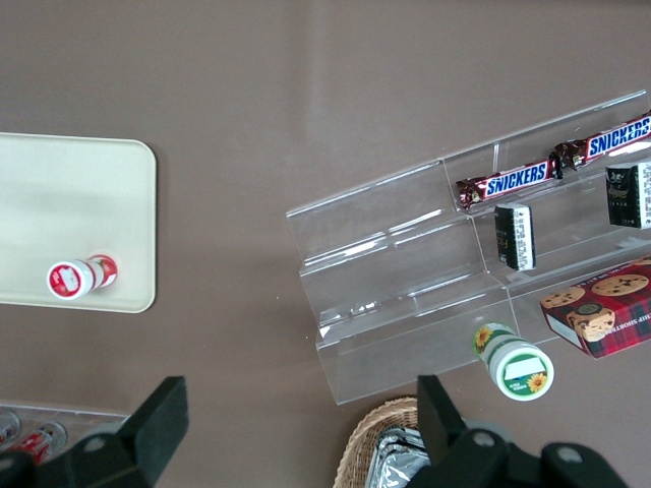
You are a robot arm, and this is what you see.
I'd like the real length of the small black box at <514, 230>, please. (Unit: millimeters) roughly 74mm
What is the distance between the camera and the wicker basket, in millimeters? roughly 601mm
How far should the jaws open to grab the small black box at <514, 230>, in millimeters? roughly 45mm
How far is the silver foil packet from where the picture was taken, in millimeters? roughly 554mm
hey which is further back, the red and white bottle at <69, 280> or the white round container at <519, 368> the red and white bottle
